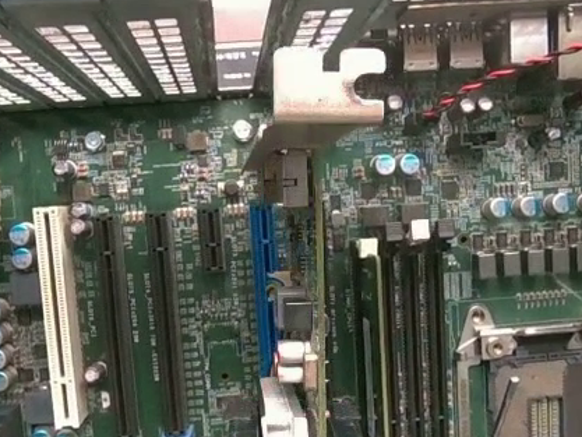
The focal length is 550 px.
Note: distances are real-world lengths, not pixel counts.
| est. distance the spot at (4, 239) to the spot at (105, 242) | 0.043m |
| farthest of the spot at (172, 67) and the spot at (395, 77) | the spot at (395, 77) |
| est. distance the spot at (67, 300) to the spot at (395, 77) | 0.156m |
| the spot at (4, 239) depth | 0.212m |
| the spot at (67, 300) z distance from camera | 0.206m |
| the spot at (367, 286) range from camera | 0.209m |
